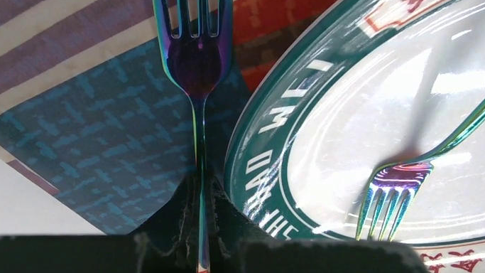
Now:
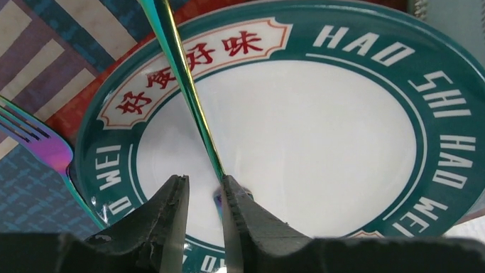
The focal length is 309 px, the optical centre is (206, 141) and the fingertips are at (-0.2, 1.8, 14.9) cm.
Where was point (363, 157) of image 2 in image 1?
out of view
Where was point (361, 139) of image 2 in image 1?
out of view
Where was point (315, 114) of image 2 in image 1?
out of view
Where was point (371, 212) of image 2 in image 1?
out of view
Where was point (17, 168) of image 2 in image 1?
[125, 82]
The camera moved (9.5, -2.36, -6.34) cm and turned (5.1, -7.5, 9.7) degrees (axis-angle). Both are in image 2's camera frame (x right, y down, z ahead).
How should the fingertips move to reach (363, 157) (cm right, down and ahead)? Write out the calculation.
Same point in image 1: out of view, so can't triangulate
Estimated depth ≈ 16.1 cm
Right of the camera = (x - centre x) × depth / focal length = (363 - 206) × 16.1 / 309 = 8.2 cm
Down from the camera = (y - centre y) × depth / focal length = (157 - 141) × 16.1 / 309 = 0.8 cm
Offset = (right, down, depth) - fingertips = (8.2, 0.8, 16.1) - (-0.2, 1.8, 14.9) = (8.4, -1.0, 1.2) cm
Between the fingers? no
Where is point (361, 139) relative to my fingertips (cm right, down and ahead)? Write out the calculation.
Same point in image 1: out of view, so can't triangulate
Estimated depth ≈ 15.3 cm
Right of the camera = (x - centre x) × depth / focal length = (361 - 206) × 15.3 / 309 = 7.7 cm
Down from the camera = (y - centre y) × depth / focal length = (139 - 141) × 15.3 / 309 = -0.1 cm
Offset = (right, down, depth) - fingertips = (7.7, -0.1, 15.3) - (-0.2, 1.8, 14.9) = (7.9, -1.9, 0.4) cm
Between the fingers? no
